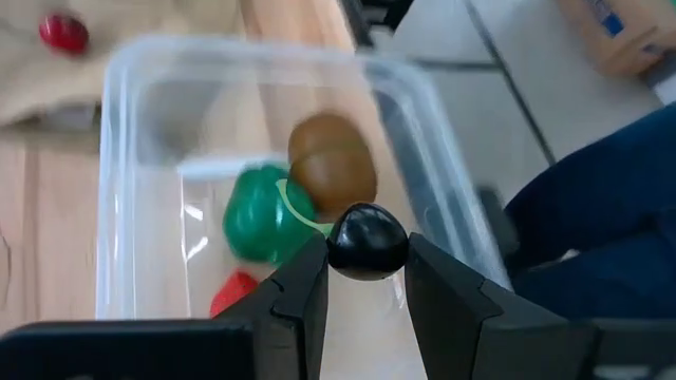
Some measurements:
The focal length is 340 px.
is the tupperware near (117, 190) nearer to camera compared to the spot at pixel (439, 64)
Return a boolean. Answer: true
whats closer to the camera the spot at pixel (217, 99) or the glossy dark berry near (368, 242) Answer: Comparing the spot at pixel (217, 99) with the glossy dark berry near (368, 242), the nearer to the camera is the glossy dark berry near (368, 242).
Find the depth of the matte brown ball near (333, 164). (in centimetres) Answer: In this image, the depth of the matte brown ball near (333, 164) is roughly 19.5 cm.
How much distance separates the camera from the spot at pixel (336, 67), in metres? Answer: The distance between the lens and the spot at pixel (336, 67) is 0.198 m.
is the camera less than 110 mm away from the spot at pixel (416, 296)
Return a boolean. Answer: true
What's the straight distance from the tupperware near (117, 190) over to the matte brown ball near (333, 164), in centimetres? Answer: The tupperware near (117, 190) and the matte brown ball near (333, 164) sit about 10.5 cm from each other.
